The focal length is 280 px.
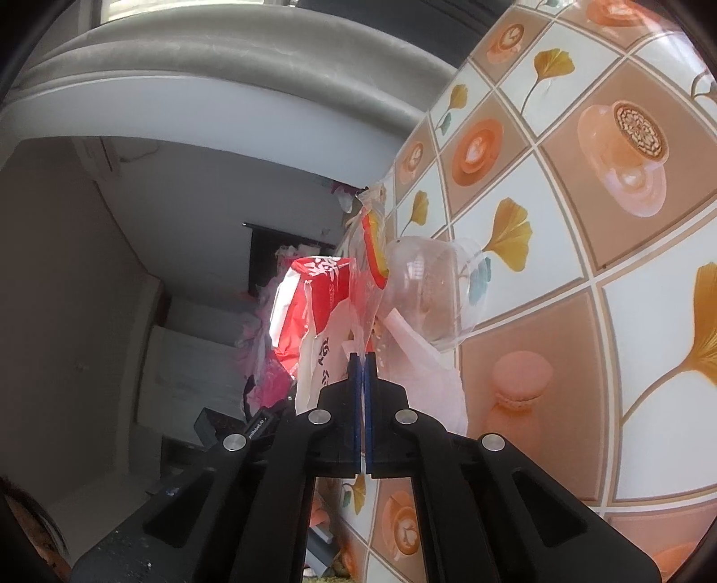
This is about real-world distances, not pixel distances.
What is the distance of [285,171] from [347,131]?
37.96 inches

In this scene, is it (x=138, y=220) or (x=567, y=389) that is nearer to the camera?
(x=567, y=389)

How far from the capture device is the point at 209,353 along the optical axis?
351.5cm

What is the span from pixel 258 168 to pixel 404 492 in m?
1.794

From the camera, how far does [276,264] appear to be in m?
2.489

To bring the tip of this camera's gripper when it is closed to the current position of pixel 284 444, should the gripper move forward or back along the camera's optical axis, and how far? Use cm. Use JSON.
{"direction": "back", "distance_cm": 6.4}

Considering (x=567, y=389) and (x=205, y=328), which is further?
(x=205, y=328)

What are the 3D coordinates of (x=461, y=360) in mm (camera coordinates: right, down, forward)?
(63, 43, 174)

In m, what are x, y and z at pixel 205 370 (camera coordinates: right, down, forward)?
(-2.354, 1.084, 3.388)

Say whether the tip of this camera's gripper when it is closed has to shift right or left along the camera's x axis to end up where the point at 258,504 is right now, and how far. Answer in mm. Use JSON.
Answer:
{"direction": "left", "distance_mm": 25}

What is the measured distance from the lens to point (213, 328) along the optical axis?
12.039ft

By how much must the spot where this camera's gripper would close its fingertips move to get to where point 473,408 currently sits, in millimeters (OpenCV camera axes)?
(64, 32, 21)

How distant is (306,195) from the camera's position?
173.8 cm

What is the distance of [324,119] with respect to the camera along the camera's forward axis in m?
0.691

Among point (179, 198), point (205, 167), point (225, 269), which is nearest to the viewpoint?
point (205, 167)

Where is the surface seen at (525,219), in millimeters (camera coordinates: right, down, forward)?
(97, -46, 144)

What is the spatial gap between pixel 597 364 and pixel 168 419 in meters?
4.452

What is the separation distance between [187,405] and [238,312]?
1.628 metres

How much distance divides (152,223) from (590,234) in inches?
117.80

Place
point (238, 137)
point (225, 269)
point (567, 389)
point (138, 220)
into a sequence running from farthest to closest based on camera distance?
point (225, 269)
point (138, 220)
point (238, 137)
point (567, 389)

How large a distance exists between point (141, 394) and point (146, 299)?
143.2 centimetres

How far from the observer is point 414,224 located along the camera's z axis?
0.957ft

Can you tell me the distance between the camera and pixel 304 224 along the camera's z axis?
6.694 feet

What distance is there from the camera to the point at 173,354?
3296mm

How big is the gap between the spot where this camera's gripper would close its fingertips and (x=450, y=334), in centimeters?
7.6

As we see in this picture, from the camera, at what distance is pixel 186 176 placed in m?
1.516

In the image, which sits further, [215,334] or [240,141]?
[215,334]
